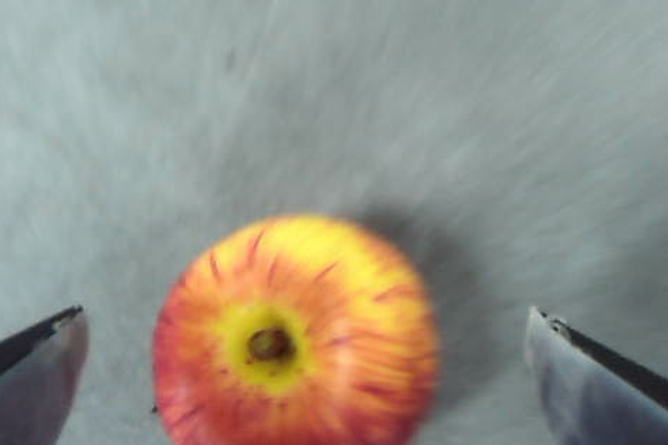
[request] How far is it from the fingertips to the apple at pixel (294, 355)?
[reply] ~1.4 cm
